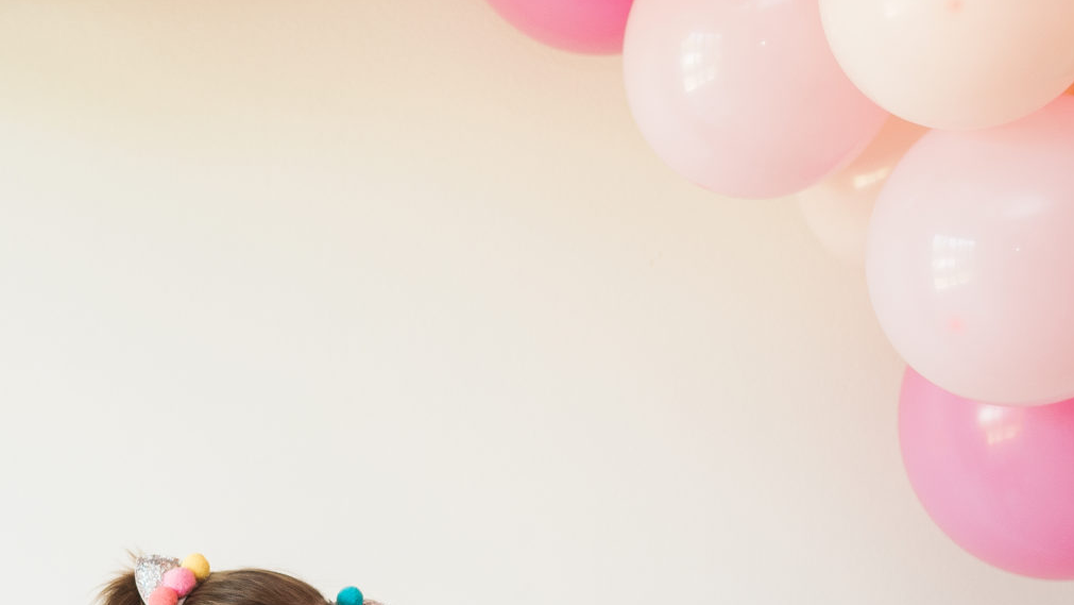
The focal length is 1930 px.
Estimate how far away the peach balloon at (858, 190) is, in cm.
173.8
